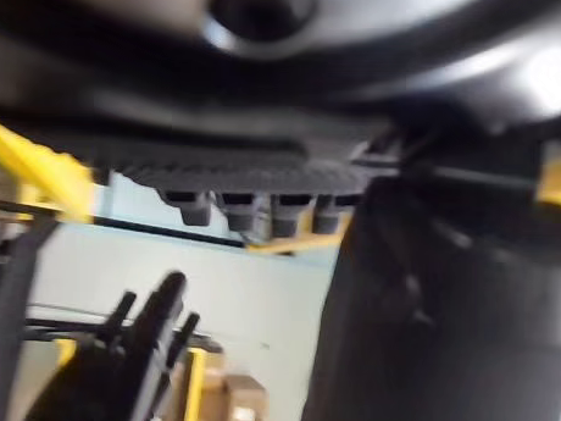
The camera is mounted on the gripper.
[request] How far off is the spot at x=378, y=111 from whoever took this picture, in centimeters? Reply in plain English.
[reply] The spot at x=378, y=111 is at a depth of 5.2 centimeters.
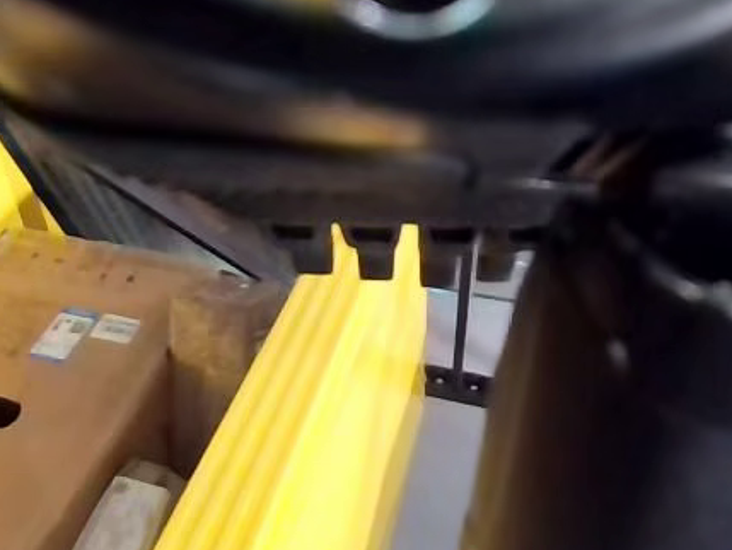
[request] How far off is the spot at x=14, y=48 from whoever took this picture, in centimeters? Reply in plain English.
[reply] The spot at x=14, y=48 is at a depth of 4.9 centimeters.
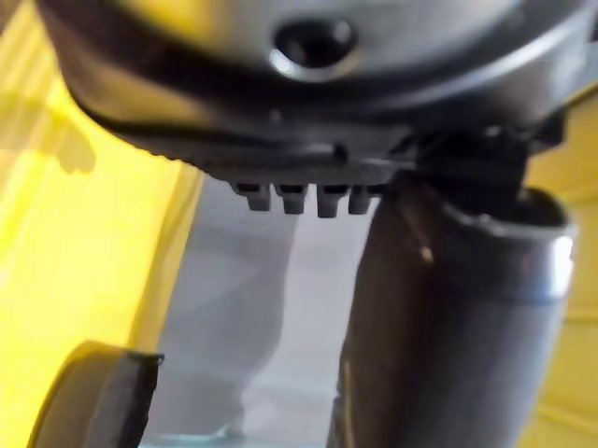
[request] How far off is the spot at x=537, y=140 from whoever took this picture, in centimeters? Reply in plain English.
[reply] The spot at x=537, y=140 is at a depth of 5.0 centimeters.
